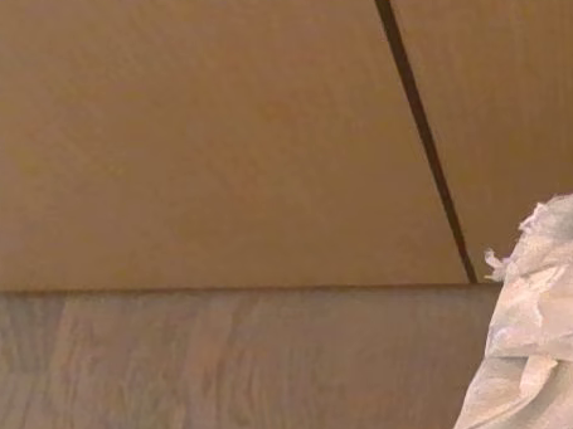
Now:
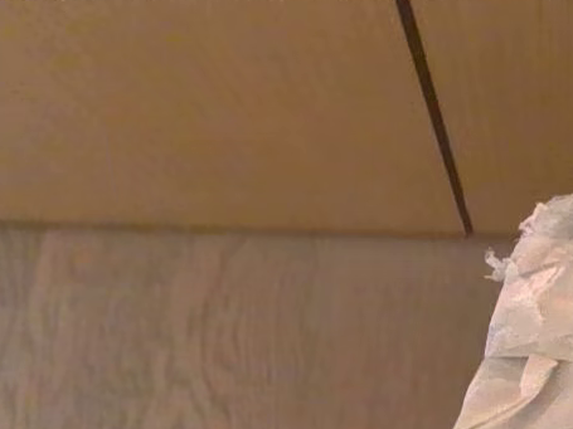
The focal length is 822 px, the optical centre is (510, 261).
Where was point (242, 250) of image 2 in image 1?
[254, 309]
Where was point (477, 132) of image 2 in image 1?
[475, 180]
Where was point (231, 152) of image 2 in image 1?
[243, 211]
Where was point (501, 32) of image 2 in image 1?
[492, 82]
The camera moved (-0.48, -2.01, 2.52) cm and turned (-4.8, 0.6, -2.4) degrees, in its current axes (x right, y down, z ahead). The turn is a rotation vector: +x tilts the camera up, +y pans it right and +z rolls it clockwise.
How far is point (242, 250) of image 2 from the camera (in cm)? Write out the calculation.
Match in image 1: (254, 309)
Lens distortion: small
Corrected for the turn = (254, 309) rotated by (4.8, -0.6, 2.4) degrees = (244, 229)
Shift in y = 229 - 250 = -21 px
Pixels from centre = 229 - 261 = -32 px
Depth = (focal length * move down - pixels from centre * move ahead) / shift = (822 * (-2.01) - (-32) * 2.52) / (-21) = (-1652.22 - (-80.64)) / (-21) = -1571.58 / (-21) = 74.8 cm
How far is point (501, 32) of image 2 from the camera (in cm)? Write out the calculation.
Match in image 1: (492, 82)
Lens distortion: small
Corrected for the turn = (492, 82) rotated by (4.8, -0.6, 2.4) degrees = (492, 8)
Shift in y = 8 - 32 = -24 px
Pixels from centre = 8 - 261 = -253 px
Depth = (focal length * move down - pixels from centre * move ahead) / shift = (822 * (-2.01) - (-253) * 2.52) / (-24) = (-1652.22 - (-637.56)) / (-24) = -1014.66 / (-24) = 42.3 cm
